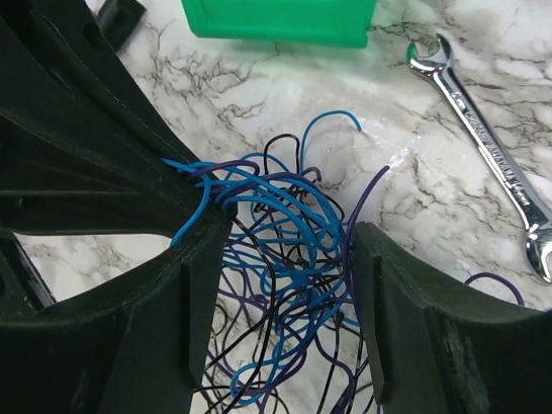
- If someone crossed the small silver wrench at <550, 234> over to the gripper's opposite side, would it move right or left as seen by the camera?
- Left
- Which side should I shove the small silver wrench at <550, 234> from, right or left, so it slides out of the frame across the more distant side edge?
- Right
